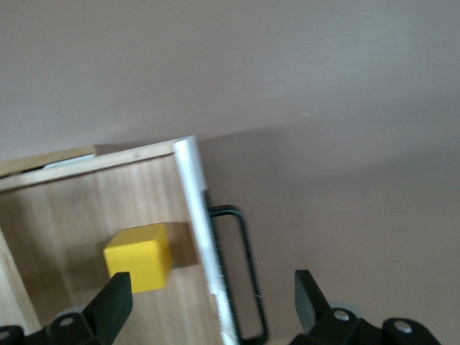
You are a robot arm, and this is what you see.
How much farther forward along the approach axis is the block than the fingertips in cm?
9.4 cm.
